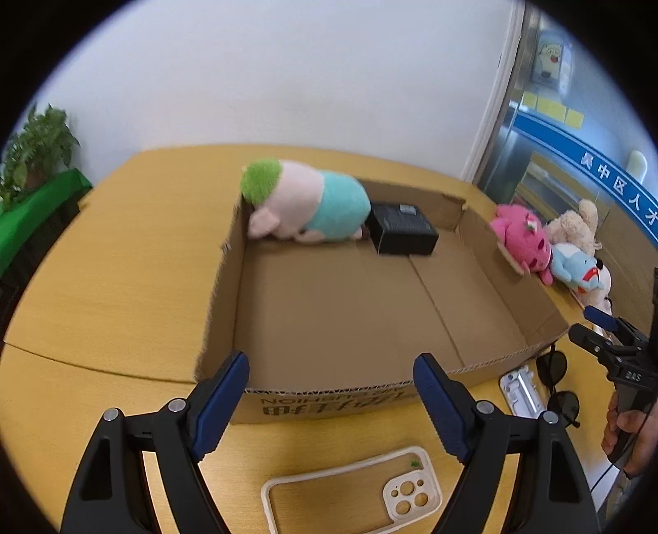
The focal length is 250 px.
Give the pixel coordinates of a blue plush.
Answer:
(576,267)

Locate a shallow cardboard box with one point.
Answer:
(230,296)

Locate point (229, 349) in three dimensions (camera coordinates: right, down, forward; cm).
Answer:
(-9.3, 6.1, 21.8)

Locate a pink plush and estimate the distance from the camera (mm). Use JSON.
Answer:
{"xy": [520, 238], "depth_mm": 458}

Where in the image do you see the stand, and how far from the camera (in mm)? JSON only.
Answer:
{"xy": [520, 390], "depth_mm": 237}

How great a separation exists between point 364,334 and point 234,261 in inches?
6.30

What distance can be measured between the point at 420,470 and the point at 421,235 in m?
0.321

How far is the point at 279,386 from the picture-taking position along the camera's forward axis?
0.214 meters

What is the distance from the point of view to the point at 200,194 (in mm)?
431

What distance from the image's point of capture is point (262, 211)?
292 mm

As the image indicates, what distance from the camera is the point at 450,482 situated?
0.549 feet

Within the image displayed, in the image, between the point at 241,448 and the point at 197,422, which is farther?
the point at 241,448

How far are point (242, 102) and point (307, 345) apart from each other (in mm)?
775

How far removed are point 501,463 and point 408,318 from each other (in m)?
0.265

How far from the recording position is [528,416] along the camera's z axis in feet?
0.692

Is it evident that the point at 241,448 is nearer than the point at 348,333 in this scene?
Yes

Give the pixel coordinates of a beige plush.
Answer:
(576, 224)

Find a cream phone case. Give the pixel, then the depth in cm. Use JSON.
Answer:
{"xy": [354, 493], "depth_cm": 15.8}

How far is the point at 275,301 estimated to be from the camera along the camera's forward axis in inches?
11.13

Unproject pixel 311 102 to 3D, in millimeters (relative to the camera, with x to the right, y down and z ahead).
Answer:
(-60, -583, 661)

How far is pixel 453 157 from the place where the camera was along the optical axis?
2.852ft

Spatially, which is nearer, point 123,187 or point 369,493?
point 369,493

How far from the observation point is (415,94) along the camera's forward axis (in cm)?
66.7
